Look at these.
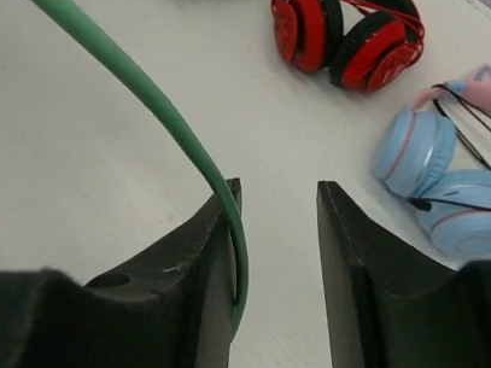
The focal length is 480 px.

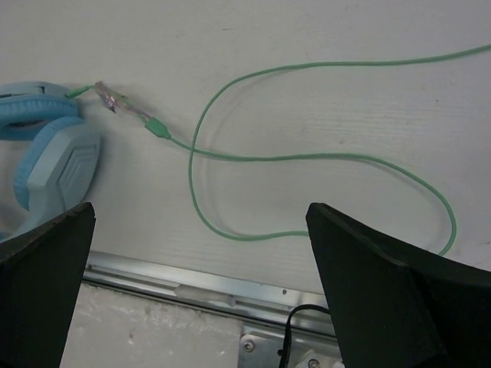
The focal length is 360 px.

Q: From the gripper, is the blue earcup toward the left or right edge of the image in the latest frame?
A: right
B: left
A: B: left
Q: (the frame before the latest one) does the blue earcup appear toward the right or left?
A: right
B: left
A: A: right
